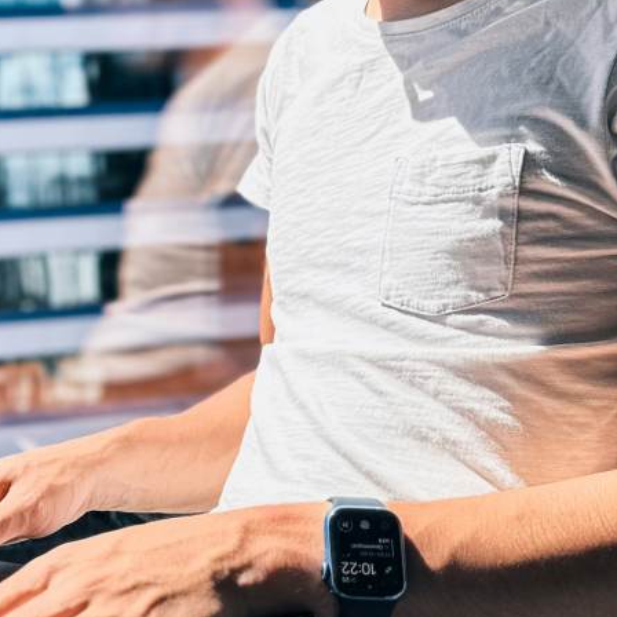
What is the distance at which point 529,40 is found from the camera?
100cm

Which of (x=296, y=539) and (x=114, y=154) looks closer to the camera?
(x=296, y=539)

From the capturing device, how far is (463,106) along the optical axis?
39.8 inches

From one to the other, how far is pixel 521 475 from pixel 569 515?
0.37ft

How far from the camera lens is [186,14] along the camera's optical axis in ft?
8.24

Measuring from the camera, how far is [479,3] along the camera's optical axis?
1.06 meters

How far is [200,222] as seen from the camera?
2406 millimetres

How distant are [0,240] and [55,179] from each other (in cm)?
16

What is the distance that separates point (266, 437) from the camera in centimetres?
106

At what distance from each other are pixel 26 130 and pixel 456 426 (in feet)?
5.86

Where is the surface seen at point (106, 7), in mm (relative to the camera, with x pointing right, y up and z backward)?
(-392, 585, -2563)

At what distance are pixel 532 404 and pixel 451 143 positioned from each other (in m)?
0.21

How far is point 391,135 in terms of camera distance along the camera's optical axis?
1.06 metres

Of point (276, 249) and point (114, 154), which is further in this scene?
point (114, 154)

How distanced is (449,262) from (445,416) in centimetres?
11

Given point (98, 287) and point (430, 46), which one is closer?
point (430, 46)

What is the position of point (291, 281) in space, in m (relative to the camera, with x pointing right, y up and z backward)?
(-0.01, 0.02, -1.10)

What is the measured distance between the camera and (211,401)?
4.17ft

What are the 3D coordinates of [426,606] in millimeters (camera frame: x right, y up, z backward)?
(70, -176, -798)

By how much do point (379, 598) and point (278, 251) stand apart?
428mm

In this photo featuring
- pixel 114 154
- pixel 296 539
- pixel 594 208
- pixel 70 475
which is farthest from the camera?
pixel 114 154

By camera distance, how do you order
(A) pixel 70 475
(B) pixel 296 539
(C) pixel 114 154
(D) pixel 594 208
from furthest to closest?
(C) pixel 114 154 > (A) pixel 70 475 > (D) pixel 594 208 > (B) pixel 296 539

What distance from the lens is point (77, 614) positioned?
741 millimetres
